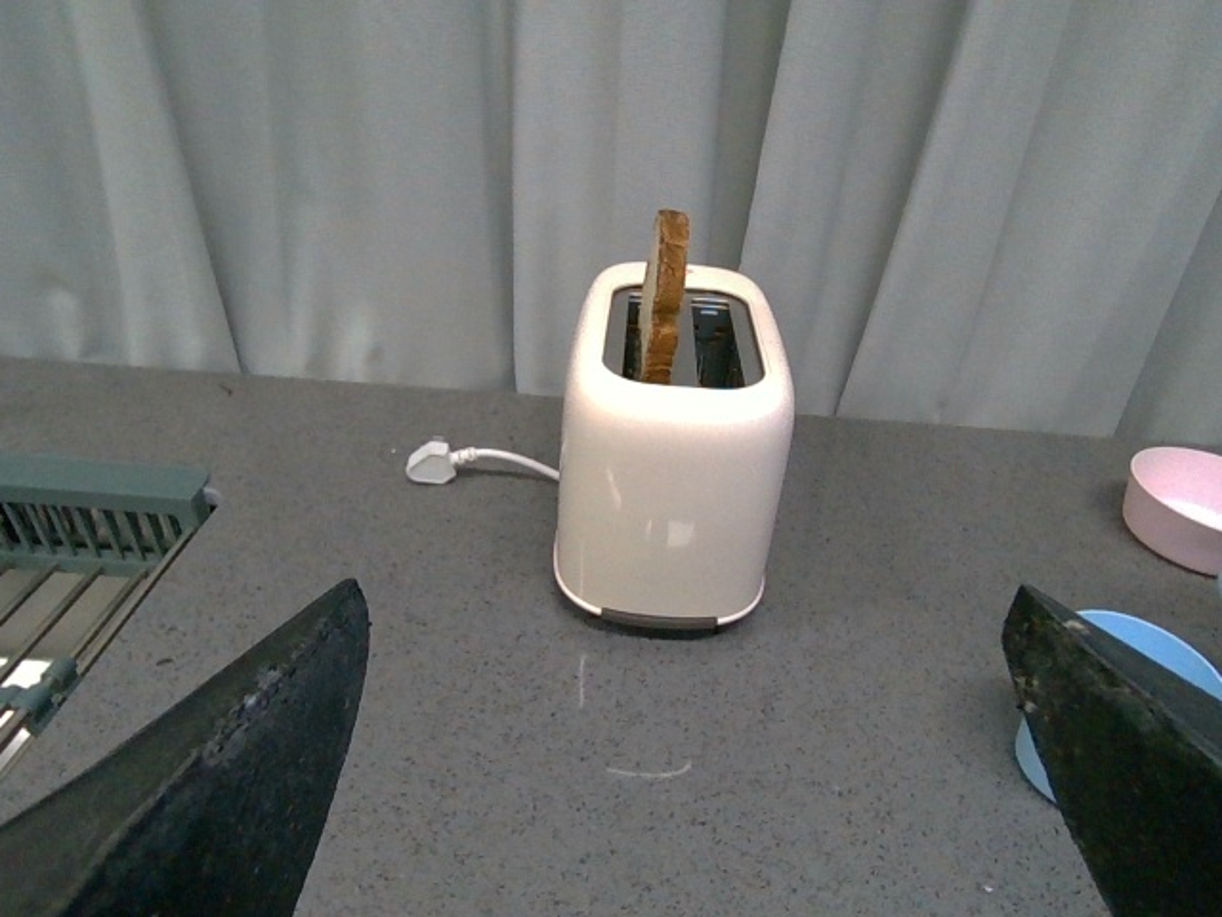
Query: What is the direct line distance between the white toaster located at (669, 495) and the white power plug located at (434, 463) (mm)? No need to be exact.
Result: 245
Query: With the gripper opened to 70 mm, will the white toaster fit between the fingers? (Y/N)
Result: N
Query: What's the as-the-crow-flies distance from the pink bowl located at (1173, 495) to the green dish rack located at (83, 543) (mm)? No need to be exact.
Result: 877
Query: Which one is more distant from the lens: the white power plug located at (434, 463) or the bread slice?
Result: white power plug
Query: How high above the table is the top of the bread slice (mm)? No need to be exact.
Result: 236
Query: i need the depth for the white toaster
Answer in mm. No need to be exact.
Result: 409
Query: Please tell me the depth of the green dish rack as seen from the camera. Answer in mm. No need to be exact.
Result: 596
